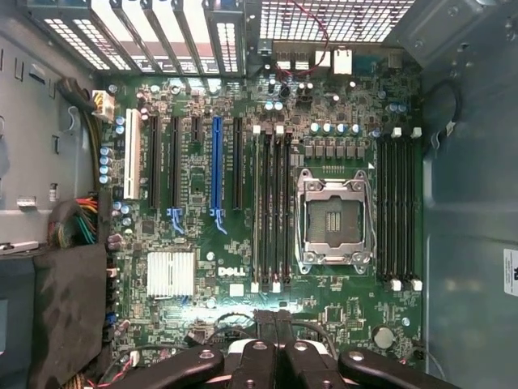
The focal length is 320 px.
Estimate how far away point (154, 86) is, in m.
0.320
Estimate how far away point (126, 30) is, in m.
0.241
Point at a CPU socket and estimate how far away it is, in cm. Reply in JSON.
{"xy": [335, 232], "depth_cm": 31.8}
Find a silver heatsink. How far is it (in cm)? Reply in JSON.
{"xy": [170, 269], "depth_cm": 30.7}
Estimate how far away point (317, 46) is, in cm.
29.5
